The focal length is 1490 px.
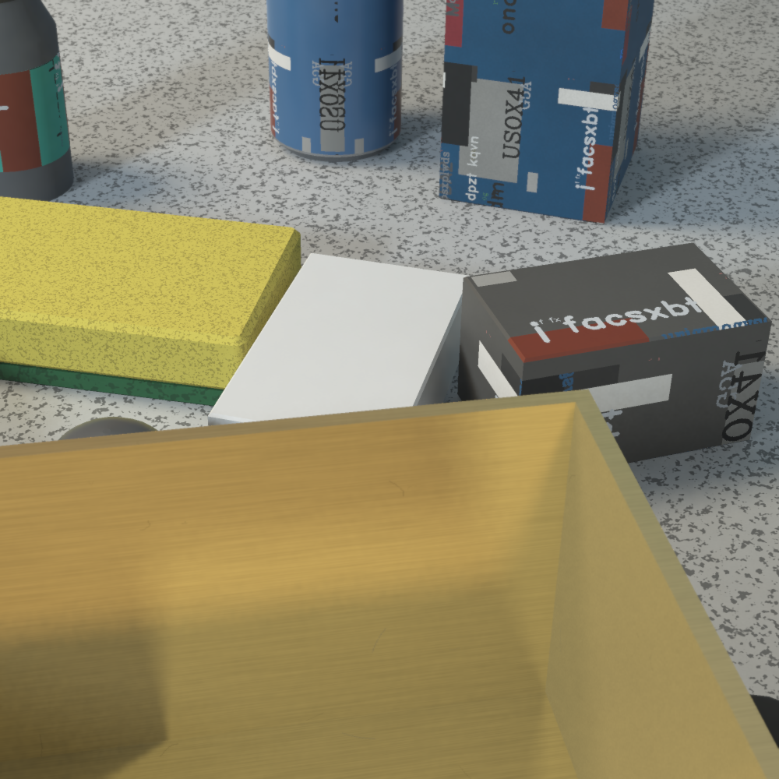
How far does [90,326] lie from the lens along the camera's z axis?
44.4cm

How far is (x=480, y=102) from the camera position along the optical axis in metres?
0.541

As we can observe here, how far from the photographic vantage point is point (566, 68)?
524 mm

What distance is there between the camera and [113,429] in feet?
1.228

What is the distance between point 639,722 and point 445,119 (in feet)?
1.025

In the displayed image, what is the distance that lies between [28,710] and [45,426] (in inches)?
5.25

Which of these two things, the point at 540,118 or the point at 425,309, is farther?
the point at 540,118

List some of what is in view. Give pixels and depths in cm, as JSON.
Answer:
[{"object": "box", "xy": [622, 344], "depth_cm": 40.6}]

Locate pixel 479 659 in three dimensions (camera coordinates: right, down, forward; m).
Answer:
(0.021, 0.062, 0.343)

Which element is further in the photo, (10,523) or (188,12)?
(188,12)

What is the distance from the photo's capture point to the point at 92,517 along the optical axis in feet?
0.982

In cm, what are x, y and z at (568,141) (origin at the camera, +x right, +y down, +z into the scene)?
(6.4, -9.0, 53.8)

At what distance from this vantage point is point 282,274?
474 mm

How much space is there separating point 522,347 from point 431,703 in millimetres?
104

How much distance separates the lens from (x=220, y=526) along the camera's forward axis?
1.006 ft

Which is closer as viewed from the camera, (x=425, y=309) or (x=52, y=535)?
(x=52, y=535)

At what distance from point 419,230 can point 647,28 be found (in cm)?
12.1

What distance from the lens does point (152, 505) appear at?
0.300 meters
